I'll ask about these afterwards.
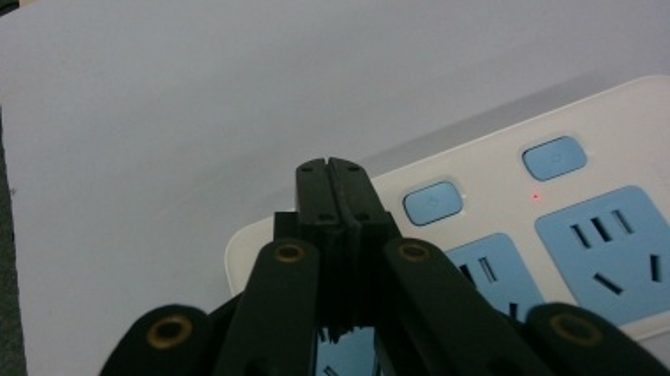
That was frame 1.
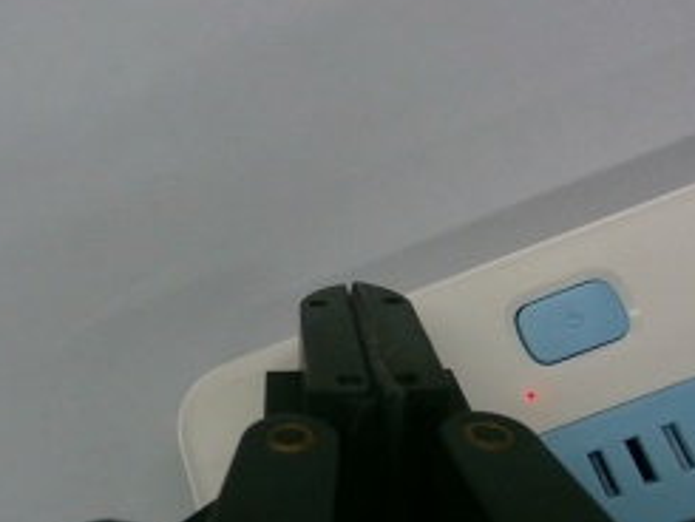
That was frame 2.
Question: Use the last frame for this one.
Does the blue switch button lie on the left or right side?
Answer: right

